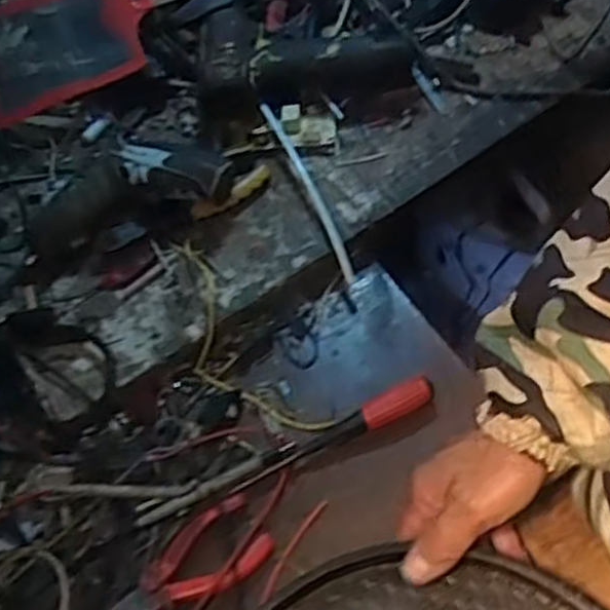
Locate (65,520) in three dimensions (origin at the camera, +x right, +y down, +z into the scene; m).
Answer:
(-0.171, 0.151, 0.587)

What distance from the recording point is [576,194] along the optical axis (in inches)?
43.77

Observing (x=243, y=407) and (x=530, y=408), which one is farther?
(x=243, y=407)

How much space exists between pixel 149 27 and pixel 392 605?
0.56m

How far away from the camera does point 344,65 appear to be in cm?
70.6

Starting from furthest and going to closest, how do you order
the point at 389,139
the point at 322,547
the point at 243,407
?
the point at 389,139 > the point at 243,407 > the point at 322,547

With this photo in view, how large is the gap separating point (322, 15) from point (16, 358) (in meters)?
0.44

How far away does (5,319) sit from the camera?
2.102 feet

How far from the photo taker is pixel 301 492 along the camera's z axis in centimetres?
58.8

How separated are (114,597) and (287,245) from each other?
290 millimetres

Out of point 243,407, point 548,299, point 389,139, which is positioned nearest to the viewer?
point 548,299

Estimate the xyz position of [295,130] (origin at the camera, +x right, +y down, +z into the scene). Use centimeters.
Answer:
(-0.9, -16.0, 71.4)

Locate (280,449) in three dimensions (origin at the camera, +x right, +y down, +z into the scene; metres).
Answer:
(-0.017, 0.105, 0.597)

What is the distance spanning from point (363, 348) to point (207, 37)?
31.5cm

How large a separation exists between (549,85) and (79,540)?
55.4cm

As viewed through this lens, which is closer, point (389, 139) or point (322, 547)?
point (322, 547)

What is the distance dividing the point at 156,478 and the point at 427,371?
22.0cm

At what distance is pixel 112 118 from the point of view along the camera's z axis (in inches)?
29.26

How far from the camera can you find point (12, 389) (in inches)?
24.60

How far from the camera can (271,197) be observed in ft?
2.26

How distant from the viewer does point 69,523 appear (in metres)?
0.59

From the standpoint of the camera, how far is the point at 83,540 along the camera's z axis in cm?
57.8
